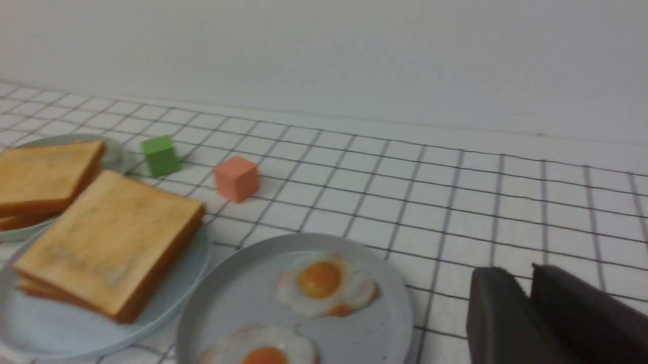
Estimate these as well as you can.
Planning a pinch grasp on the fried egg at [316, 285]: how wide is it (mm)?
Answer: 90 mm
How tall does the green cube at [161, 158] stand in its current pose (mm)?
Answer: 36 mm
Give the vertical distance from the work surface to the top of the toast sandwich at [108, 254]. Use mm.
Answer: 64 mm
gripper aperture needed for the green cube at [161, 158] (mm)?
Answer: 34 mm
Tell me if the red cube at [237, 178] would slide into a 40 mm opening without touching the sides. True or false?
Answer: false
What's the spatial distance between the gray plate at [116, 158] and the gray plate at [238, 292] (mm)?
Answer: 289 mm
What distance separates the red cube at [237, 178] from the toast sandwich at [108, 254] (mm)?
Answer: 151 mm
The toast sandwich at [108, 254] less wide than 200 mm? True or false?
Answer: true
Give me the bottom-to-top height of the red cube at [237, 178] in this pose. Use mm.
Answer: 36 mm
